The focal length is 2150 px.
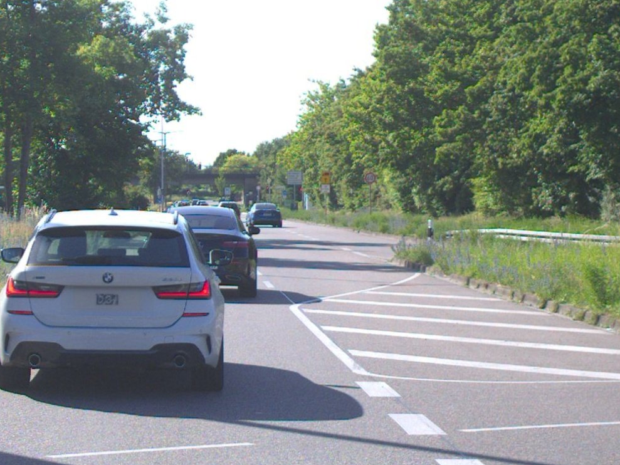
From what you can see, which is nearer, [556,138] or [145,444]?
[145,444]

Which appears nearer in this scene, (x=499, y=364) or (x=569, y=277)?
(x=499, y=364)

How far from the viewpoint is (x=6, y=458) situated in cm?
1242

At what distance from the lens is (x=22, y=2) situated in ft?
212

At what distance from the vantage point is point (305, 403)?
16425 millimetres

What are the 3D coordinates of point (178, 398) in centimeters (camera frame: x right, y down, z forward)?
(-102, 127, 1656)

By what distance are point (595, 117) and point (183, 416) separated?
188ft

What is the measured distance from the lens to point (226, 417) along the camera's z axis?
15.3m

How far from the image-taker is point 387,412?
1576cm

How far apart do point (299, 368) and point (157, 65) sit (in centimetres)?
5900

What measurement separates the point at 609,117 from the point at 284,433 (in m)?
58.5

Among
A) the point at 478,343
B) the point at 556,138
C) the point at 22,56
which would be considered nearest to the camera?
the point at 478,343

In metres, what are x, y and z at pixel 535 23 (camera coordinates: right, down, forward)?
(7.87, -7.26, 75.52)

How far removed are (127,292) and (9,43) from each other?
1916 inches

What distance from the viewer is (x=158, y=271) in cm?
1581

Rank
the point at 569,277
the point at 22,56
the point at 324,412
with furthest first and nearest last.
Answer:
the point at 22,56 > the point at 569,277 > the point at 324,412

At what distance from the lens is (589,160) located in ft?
258

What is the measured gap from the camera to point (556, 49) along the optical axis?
73388mm

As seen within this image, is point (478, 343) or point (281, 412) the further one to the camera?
point (478, 343)

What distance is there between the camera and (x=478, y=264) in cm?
4250

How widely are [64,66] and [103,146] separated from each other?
13723 mm

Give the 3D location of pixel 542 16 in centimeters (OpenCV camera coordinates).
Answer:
(860, -794, 7984)

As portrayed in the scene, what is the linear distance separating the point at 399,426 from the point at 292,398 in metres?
2.26
